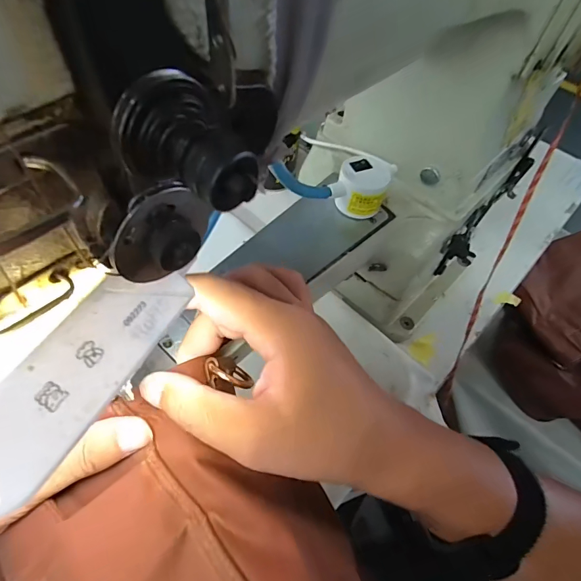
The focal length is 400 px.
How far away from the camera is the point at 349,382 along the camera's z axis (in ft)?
0.632

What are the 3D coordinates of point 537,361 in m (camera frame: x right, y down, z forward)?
(0.348, 0.099, 0.557)

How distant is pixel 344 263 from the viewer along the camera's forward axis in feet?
0.951

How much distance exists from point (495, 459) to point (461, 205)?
0.181 m

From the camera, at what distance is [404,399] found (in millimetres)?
365

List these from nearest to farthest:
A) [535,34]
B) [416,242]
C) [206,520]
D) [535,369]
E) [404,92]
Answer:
[206,520], [535,34], [404,92], [416,242], [535,369]

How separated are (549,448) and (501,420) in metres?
0.071

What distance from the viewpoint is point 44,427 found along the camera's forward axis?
0.093 m

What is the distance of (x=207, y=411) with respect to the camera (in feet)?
0.578

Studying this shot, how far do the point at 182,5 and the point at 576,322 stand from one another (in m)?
0.701

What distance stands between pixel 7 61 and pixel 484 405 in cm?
69.8

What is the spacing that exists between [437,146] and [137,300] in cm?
25.1

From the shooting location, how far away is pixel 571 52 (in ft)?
0.777

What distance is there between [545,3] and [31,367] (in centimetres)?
26.4

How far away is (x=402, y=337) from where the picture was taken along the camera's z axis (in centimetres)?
42.0

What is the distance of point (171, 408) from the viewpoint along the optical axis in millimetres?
183

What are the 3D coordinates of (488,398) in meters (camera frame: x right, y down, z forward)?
(0.311, 0.169, 0.621)

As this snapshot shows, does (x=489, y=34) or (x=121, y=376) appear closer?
(x=121, y=376)

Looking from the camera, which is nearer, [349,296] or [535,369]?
[349,296]

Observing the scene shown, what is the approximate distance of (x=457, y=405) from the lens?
0.654m

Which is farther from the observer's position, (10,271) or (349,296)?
(349,296)

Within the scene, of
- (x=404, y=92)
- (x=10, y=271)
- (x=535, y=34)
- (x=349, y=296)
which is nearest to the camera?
(x=10, y=271)

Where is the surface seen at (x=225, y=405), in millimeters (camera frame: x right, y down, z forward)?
(-29, 52, 178)
